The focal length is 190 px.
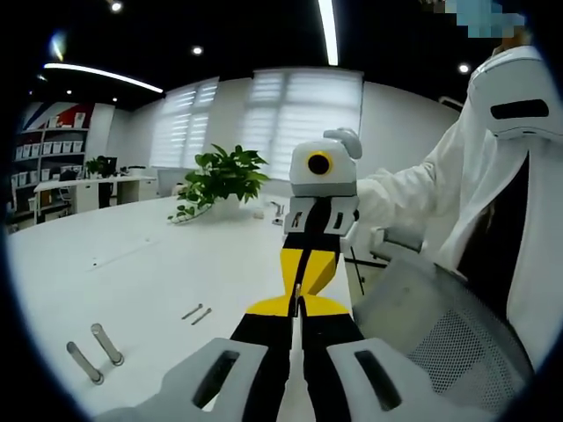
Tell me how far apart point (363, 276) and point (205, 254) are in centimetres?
199.8

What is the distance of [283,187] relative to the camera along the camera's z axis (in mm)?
2485

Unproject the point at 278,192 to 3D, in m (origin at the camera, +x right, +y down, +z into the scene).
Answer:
(-0.205, -0.292, 2.509)

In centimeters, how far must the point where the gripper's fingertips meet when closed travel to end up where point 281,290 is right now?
29.1

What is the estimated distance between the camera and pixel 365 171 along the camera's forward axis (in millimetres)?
2249

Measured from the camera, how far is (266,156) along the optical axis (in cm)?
248.4

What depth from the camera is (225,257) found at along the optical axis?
19.12 inches

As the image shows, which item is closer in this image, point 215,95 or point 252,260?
point 252,260

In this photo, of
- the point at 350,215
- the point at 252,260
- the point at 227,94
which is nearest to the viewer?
the point at 350,215

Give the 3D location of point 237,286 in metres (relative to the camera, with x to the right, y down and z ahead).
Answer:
(-0.121, 0.154, 0.367)

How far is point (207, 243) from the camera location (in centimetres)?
54.3

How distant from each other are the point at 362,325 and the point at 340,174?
0.948ft

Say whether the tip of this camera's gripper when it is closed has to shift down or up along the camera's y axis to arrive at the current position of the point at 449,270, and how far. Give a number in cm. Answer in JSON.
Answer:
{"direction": "down", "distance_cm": 2.4}

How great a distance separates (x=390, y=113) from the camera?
2052 millimetres

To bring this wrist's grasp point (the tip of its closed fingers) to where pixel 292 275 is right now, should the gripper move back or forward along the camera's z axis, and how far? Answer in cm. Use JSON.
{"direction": "forward", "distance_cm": 2.8}

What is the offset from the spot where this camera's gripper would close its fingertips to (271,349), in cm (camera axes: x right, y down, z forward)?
(-1.2, -0.5, -5.7)

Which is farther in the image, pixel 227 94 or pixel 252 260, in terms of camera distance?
pixel 227 94

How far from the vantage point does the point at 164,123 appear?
2.864m

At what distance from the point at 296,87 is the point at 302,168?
2.745 metres

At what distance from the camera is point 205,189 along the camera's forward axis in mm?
762

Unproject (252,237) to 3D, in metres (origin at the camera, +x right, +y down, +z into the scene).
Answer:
(-0.152, 0.087, 0.681)

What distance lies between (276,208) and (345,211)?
1145 millimetres

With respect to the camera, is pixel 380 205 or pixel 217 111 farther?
pixel 217 111

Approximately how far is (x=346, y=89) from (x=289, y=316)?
9.333ft

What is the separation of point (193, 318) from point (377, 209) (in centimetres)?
36.0

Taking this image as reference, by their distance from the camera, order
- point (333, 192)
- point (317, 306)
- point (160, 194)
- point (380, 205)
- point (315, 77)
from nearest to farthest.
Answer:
point (317, 306) < point (333, 192) < point (380, 205) < point (160, 194) < point (315, 77)

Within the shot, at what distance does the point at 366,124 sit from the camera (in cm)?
215.2
